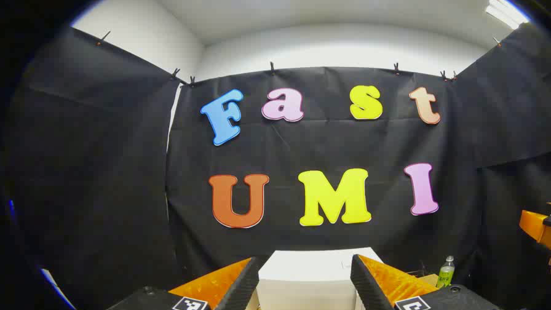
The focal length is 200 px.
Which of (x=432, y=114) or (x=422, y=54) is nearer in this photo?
(x=432, y=114)

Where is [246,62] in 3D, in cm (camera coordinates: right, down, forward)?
(-26.8, -88.1, 148.0)

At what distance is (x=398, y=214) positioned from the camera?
758mm

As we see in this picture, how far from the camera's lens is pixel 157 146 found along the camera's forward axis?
3.260 feet

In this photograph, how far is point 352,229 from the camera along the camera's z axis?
2.598 ft

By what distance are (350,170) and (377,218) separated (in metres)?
0.300

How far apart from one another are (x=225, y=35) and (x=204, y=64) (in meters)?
0.543

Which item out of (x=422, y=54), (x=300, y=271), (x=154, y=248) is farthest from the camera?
(x=422, y=54)

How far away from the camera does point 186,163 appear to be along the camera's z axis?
1.042 meters

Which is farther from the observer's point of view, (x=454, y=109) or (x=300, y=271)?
(x=454, y=109)

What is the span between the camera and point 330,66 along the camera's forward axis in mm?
1120

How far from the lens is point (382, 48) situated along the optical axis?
1.145 metres

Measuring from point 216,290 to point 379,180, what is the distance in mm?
910

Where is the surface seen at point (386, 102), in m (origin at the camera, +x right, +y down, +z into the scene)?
(0.610, -0.358, 0.952)

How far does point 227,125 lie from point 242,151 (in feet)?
0.657

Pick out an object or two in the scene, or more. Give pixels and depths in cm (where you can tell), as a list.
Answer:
- white microwave oven (310, 294): 41.9 cm
- green bottle (446, 272)

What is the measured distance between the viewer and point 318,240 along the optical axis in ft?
2.660

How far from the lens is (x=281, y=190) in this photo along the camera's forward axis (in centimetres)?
91.6
